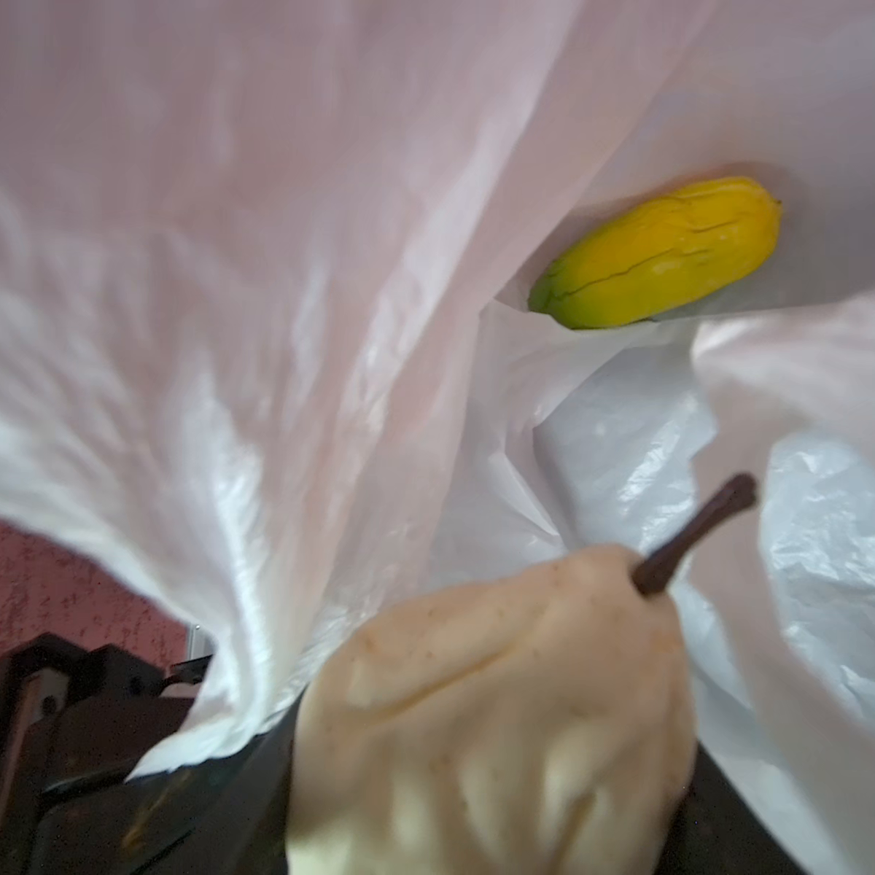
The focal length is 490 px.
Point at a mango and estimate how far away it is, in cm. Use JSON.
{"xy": [658, 254], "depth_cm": 21.6}
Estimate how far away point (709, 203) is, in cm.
20.9
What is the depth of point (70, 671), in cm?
15.5
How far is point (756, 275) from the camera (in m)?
0.221
